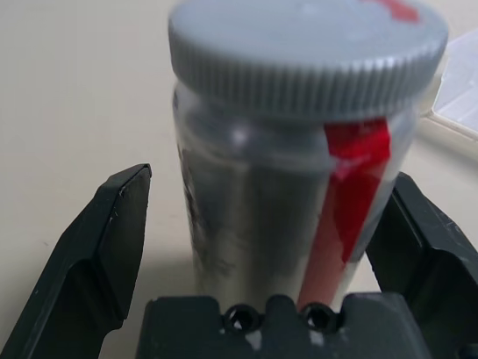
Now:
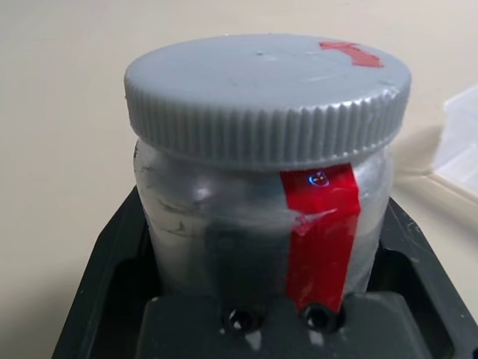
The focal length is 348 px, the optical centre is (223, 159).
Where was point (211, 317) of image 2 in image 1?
on the gripper
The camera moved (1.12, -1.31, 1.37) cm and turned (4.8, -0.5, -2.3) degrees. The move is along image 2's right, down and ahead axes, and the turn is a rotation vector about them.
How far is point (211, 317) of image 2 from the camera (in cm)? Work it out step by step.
Match in image 1: it moves with the camera, so can't triangulate
Depth ≈ 6.0 cm
